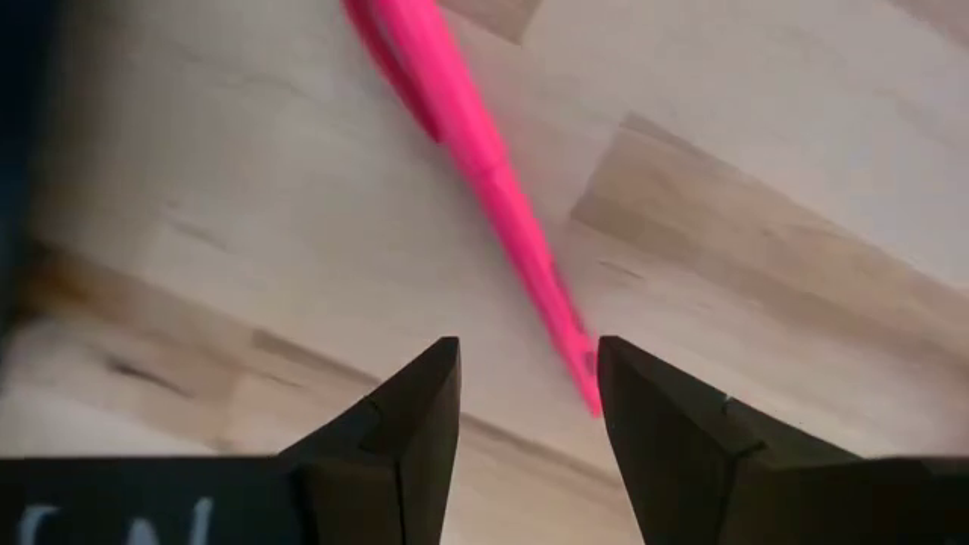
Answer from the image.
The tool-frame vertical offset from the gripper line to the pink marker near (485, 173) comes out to 39 millimeters up.
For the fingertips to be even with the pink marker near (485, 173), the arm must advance 19 millimeters.
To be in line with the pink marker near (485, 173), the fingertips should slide 11 millimeters left.
